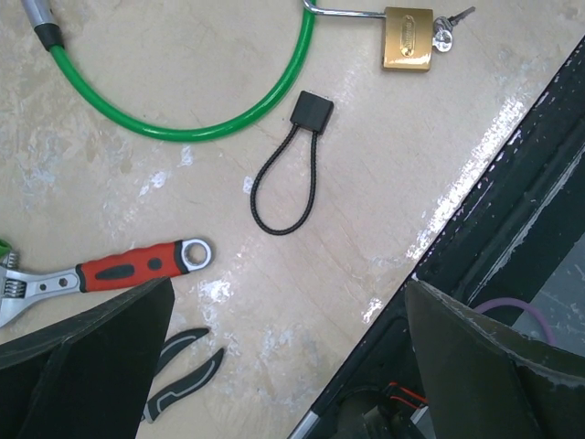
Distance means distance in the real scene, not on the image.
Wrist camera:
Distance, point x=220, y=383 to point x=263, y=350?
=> about 5.6 cm
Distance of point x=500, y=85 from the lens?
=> about 37.5 cm
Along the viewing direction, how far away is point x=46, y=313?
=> about 40.5 cm
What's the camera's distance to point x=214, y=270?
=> about 39.6 cm
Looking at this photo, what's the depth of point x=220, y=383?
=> about 39.9 cm
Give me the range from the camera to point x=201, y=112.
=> about 39.1 cm
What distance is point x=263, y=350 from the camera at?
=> about 39.6 cm
